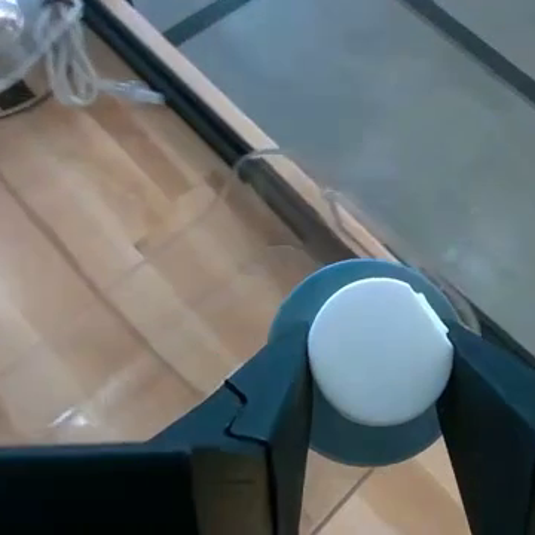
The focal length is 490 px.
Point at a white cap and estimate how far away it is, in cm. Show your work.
Location: (379, 344)
Edge pixels: (336, 293), (421, 412)
Apparent size = √((421 - 336)² + (412 - 293)²) = 146 px
Physical size ≈ 2.6 cm
Depth = focal length × physical size / apparent size = 490 × 2.6 / 146 = 8.7 cm
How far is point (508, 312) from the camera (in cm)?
125.4
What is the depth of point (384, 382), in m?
0.087
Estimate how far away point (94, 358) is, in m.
0.330
